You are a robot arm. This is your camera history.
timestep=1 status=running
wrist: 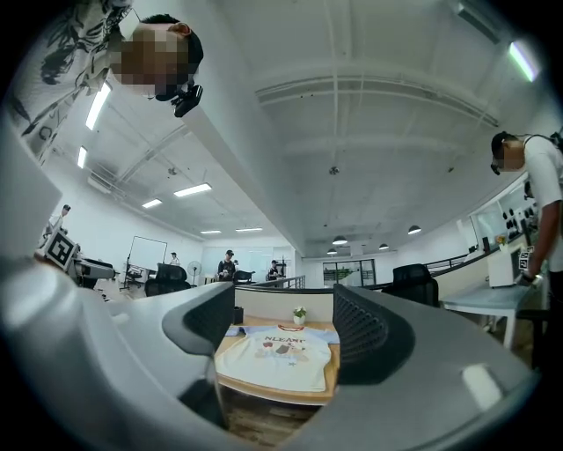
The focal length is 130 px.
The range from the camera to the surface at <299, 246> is 527 cm.
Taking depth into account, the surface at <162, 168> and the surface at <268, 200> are 359 cm apart.
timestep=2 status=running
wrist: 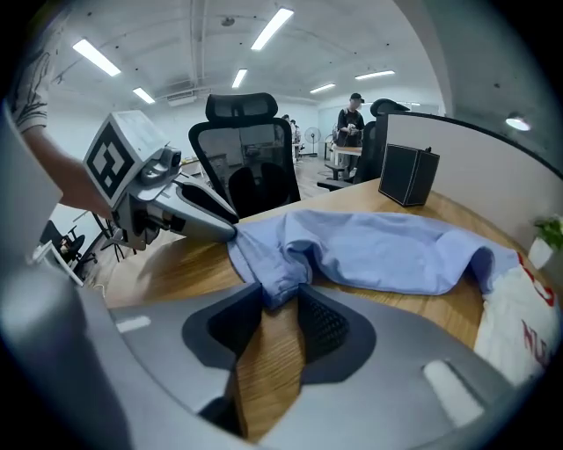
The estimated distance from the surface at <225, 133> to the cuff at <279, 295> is 68 cm.
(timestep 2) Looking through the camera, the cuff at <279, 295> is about 10 cm away.
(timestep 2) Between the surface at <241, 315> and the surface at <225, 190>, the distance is 58 cm.
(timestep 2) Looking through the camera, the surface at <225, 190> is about 58 cm away.
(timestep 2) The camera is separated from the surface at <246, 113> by 54 cm.
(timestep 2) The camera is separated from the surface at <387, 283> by 10 cm.
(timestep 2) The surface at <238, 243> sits 16 cm from the camera.
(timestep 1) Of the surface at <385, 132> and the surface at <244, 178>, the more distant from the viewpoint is the surface at <385, 132>.
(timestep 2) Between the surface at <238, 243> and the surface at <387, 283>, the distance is 17 cm.
